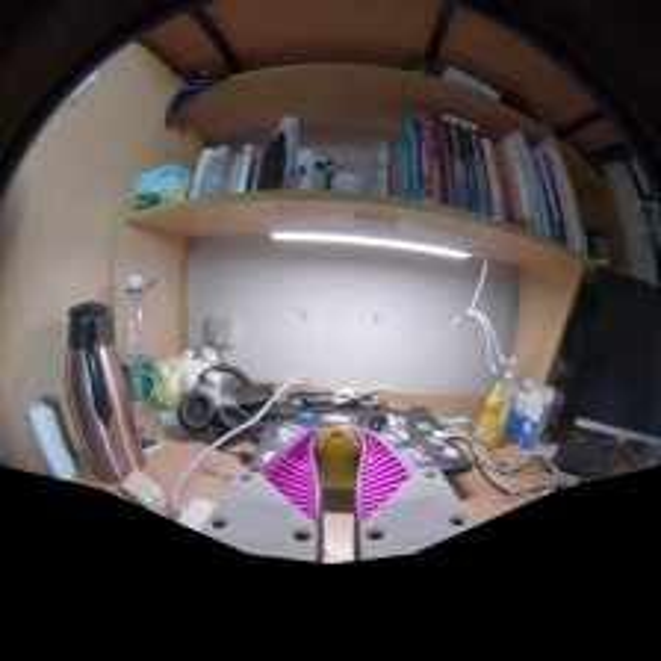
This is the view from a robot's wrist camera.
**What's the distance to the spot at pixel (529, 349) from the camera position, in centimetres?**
Approx. 52.8 cm.

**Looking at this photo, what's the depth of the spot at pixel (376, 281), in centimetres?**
Approx. 74.7 cm.

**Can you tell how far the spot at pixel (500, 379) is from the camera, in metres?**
Approx. 0.770 m.

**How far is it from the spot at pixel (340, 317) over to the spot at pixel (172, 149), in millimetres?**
Approx. 705 mm.

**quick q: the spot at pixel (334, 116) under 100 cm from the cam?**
Yes.

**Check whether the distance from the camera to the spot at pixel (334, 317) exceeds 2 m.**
No.

